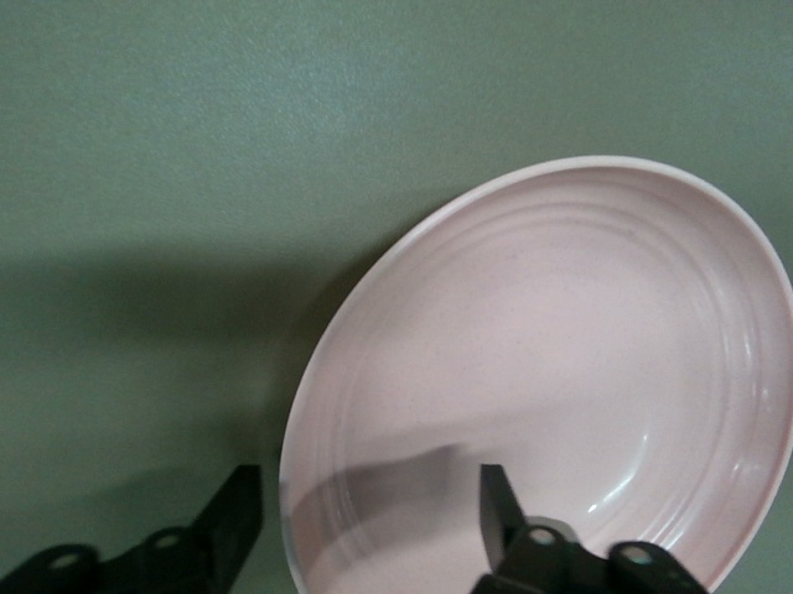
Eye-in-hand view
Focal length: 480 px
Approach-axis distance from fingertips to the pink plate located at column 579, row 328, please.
About 1.2 cm.
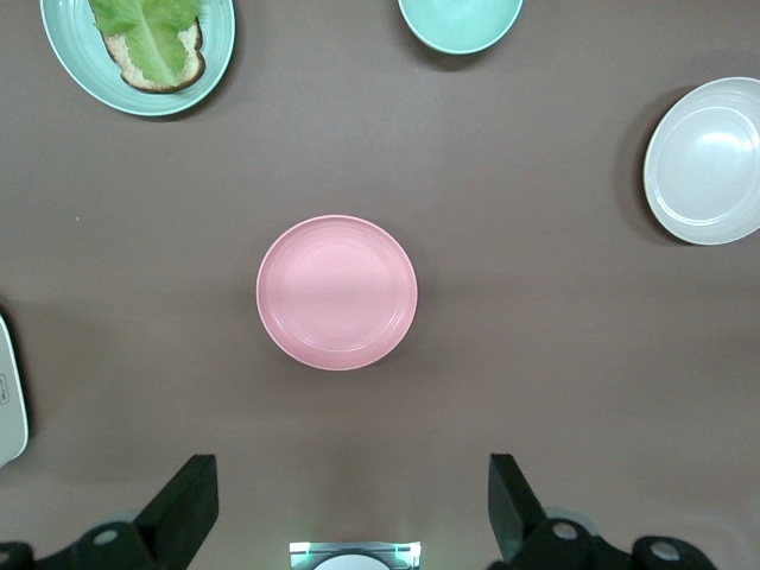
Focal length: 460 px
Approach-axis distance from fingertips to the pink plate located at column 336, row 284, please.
About 42.5 cm.
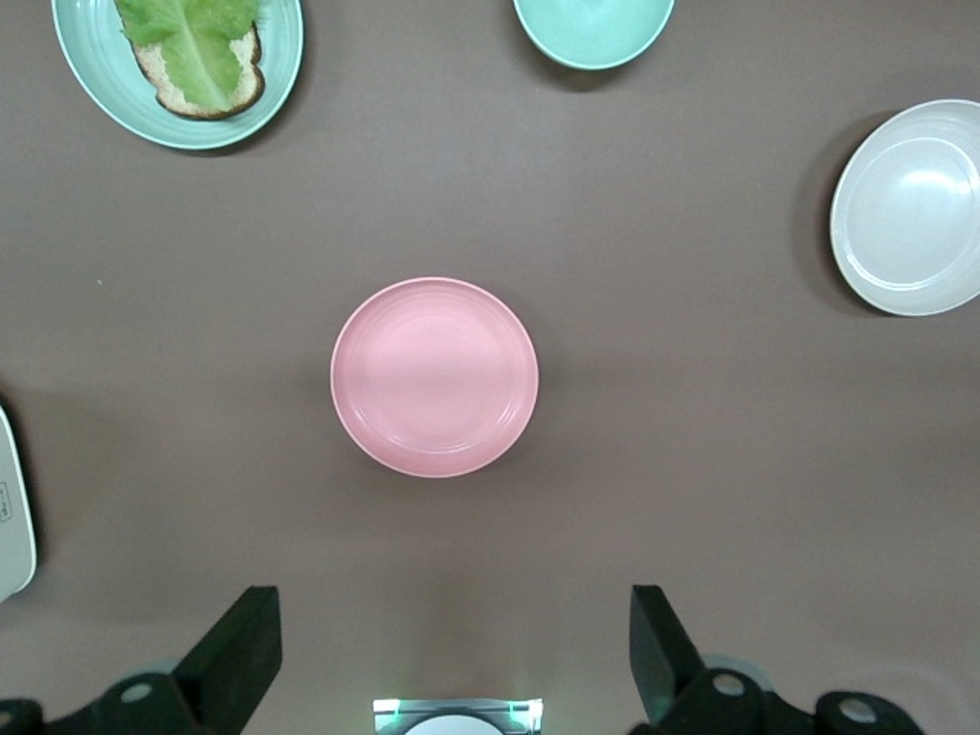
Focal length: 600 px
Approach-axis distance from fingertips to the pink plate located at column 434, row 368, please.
About 42.5 cm.
